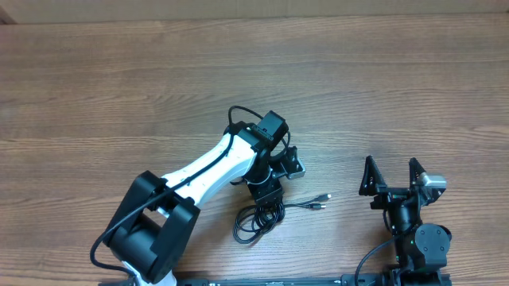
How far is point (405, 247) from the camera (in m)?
0.633
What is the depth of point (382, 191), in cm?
68.4
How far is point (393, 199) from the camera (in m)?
0.675
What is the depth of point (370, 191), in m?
0.689
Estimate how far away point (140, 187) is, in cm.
45.4
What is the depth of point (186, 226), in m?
0.437
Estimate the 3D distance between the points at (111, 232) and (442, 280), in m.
0.555
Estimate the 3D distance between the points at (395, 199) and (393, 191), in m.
0.015
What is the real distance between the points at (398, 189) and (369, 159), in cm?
8.4
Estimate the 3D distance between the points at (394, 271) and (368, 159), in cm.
21.6
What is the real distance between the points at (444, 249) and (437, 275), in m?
0.099
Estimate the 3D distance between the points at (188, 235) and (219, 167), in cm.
11.1
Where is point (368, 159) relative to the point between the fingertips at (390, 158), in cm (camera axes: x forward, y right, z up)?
-1.2, -5.0, -0.1
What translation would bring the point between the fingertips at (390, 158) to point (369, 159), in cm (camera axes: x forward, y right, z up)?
-1.6, -4.9, -0.1
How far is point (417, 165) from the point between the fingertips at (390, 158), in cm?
5.4
